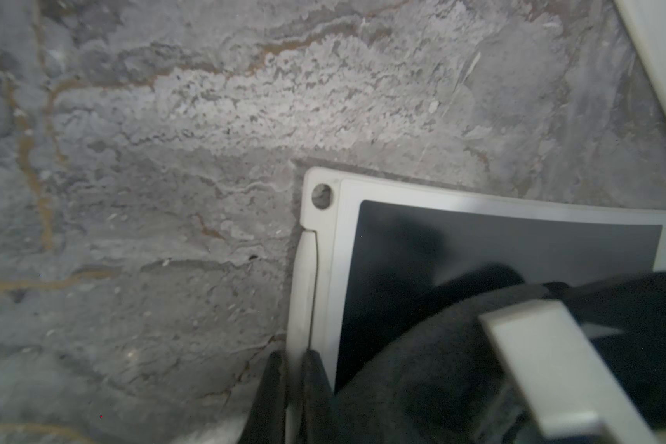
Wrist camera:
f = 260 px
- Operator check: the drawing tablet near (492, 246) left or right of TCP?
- Right
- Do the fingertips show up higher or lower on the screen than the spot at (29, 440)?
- Higher
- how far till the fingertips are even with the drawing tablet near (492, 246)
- 29 millimetres
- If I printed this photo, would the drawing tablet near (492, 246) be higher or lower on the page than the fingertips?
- Higher
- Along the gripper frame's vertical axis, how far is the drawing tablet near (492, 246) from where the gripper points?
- Up: 32 millimetres
